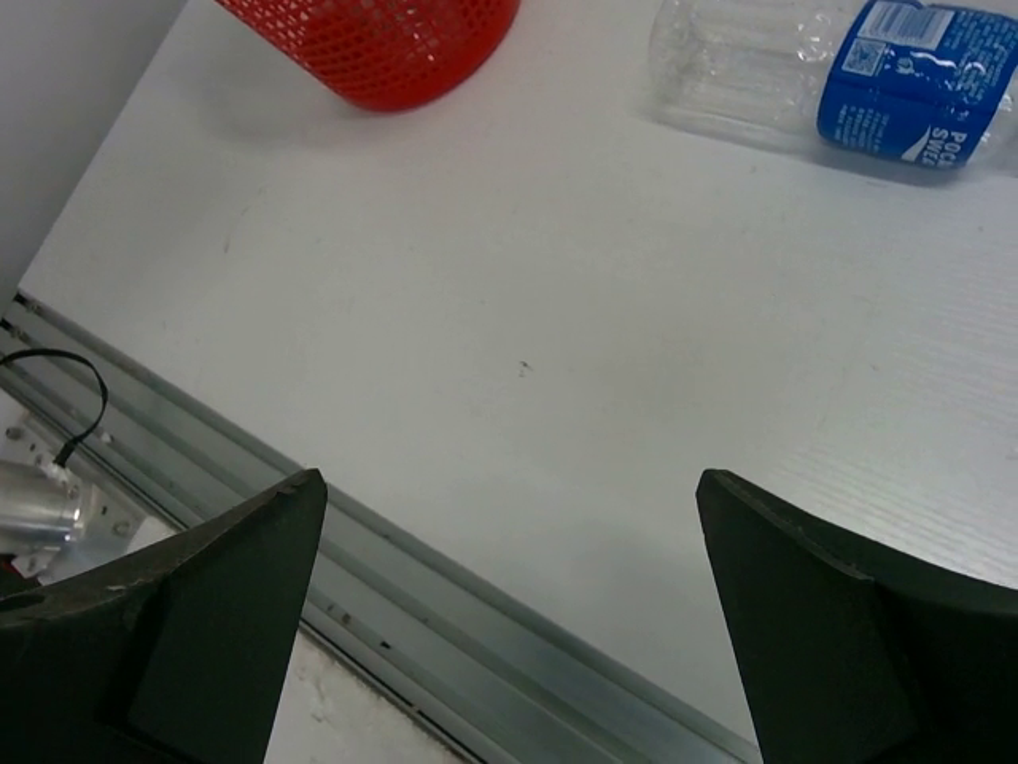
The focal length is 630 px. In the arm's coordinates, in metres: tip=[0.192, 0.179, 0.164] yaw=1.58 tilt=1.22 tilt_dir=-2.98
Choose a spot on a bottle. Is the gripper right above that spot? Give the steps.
Bottle: at (902, 80)
Spot straight below the gripper: (660, 548)
Error right in the picture ≈ 0.136 m
Error up in the picture ≈ 0.189 m
Picture right, in the arm's axes = (cos(yaw), sin(yaw)) = (cos(1.58), sin(1.58)) = (-0.009, 1.000)
Picture up, in the arm's axes = (-sin(yaw), cos(yaw)) = (-1.000, -0.009)
Move = error right · picture right + error up · picture up = 0.136 · (-0.009, 1.000) + 0.189 · (-1.000, -0.009) = (-0.190, 0.134) m
New position = tip + move = (0.192, 0.179) + (-0.190, 0.134) = (0.002, 0.313) m
Distance to move = √((-0.190)² + 0.134²) = 0.232 m
Lined up (within 0.02 m)? 0.232 ≥ 0.02, so no
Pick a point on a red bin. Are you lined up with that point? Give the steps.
Red bin: at (387, 54)
Spot straight below the gripper: (660, 548)
Error right in the picture ≈ -0.143 m
Error up in the picture ≈ 0.328 m
Picture right, in the arm's axes = (cos(yaw), sin(yaw)) = (cos(1.58), sin(1.58)) = (-0.009, 1.000)
Picture up, in the arm's axes = (-sin(yaw), cos(yaw)) = (-1.000, -0.009)
Move = error right · picture right + error up · picture up = -0.143 · (-0.009, 1.000) + 0.328 · (-1.000, -0.009) = (-0.327, -0.146) m
New position = tip + move = (0.192, 0.179) + (-0.327, -0.146) = (-0.135, 0.033) m
Distance to move = √((-0.327)² + (-0.146)²) = 0.358 m
Lined up (within 0.02 m)? 0.358 ≥ 0.02, so no
